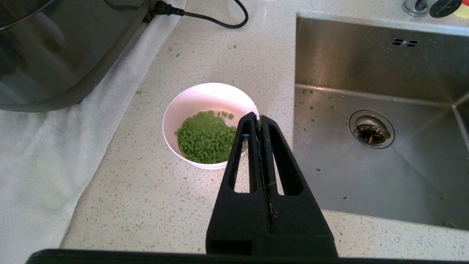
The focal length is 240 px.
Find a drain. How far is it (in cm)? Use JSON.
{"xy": [372, 128], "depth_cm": 54.9}
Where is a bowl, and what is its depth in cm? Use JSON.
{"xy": [214, 96], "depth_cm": 31.1}
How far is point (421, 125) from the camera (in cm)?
55.4
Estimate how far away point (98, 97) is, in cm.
34.1
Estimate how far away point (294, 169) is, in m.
0.09
